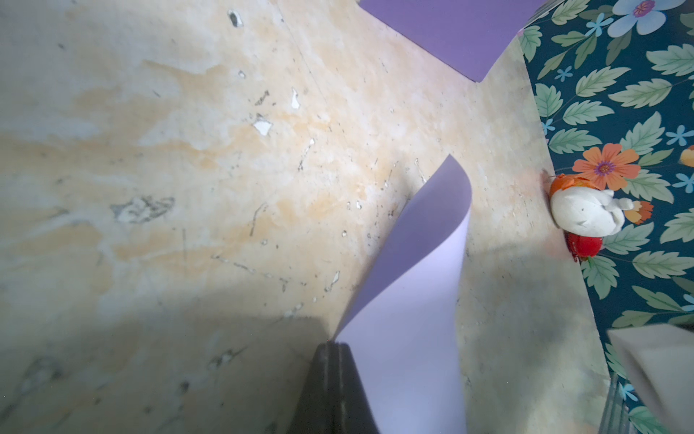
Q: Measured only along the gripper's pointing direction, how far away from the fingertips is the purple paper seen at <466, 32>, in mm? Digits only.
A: 215
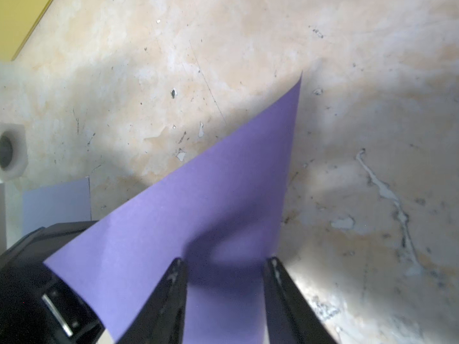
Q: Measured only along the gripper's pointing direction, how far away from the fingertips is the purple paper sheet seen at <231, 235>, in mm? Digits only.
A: 13
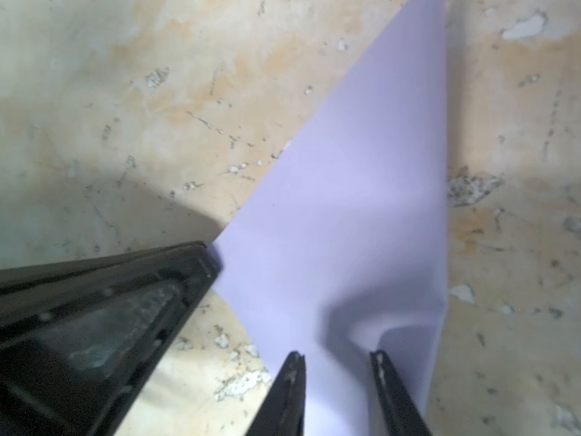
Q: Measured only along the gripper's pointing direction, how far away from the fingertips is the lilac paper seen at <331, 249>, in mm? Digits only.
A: 25
